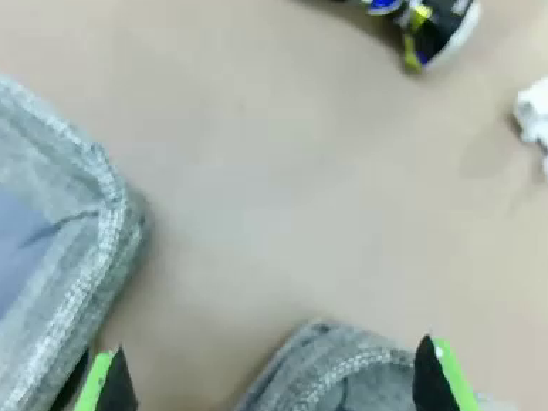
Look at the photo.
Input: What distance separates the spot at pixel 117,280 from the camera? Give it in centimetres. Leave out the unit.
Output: 19.7
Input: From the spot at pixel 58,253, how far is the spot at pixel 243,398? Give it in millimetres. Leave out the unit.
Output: 112
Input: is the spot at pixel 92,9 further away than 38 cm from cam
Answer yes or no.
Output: no
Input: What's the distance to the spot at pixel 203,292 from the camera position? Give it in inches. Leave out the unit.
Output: 9.7
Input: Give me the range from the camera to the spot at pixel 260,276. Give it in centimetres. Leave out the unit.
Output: 25.3
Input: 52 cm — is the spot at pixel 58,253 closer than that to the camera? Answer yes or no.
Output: yes
